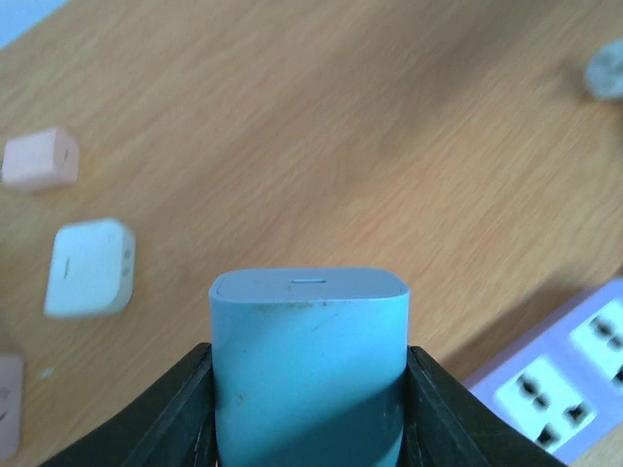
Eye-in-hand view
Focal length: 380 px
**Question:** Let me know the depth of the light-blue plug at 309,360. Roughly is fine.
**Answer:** 73 mm.

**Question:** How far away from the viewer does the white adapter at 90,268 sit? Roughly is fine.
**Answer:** 256 mm.

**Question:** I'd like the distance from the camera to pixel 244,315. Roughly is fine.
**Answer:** 73 mm.

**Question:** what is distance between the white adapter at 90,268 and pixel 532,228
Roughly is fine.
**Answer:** 294 mm.

